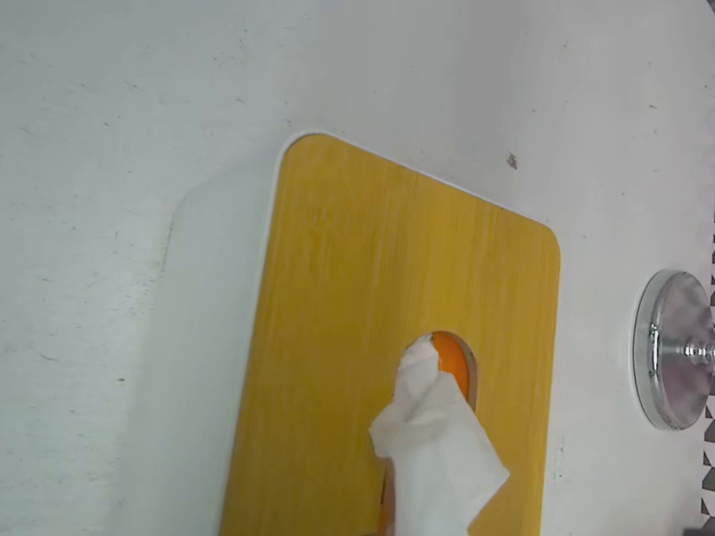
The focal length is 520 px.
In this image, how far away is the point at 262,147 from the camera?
0.859ft

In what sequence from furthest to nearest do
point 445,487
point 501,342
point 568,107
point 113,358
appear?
1. point 568,107
2. point 113,358
3. point 501,342
4. point 445,487

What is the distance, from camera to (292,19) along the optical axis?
273mm

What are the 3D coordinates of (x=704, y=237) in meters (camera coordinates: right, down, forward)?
(0.411, -0.033, 0.538)

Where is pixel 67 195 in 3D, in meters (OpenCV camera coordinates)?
(-0.099, -0.025, 0.224)

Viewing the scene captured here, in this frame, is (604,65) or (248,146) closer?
(248,146)

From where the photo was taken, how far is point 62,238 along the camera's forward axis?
0.22m

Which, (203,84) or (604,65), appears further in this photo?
(604,65)

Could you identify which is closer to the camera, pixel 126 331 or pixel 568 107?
pixel 126 331

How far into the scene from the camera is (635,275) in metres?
0.46

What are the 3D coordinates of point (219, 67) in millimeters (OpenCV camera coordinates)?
(-57, -84, 254)

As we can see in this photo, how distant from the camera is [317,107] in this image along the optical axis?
0.28 m

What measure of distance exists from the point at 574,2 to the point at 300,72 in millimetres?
282

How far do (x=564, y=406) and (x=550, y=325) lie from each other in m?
0.22

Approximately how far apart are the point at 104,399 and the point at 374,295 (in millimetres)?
121

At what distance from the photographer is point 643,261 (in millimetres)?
465

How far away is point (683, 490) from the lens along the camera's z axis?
487 mm

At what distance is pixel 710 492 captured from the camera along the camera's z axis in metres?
0.49

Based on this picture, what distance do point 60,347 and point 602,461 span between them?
386 mm

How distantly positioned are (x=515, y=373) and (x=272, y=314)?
99 mm

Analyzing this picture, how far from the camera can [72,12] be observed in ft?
0.74

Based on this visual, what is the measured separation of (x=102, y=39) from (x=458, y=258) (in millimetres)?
159

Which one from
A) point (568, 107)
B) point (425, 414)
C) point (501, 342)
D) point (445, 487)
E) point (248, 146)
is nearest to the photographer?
point (445, 487)
